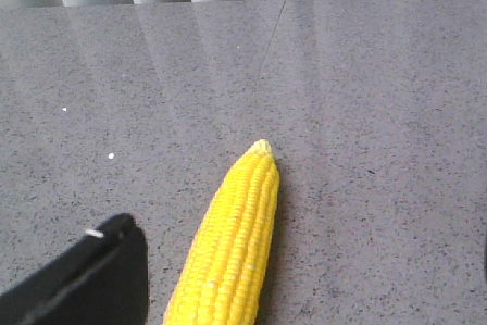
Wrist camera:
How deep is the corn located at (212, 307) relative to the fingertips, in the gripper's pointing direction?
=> 131 mm
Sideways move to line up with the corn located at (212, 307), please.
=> Left by 56 mm
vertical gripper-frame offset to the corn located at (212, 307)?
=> Down by 132 mm
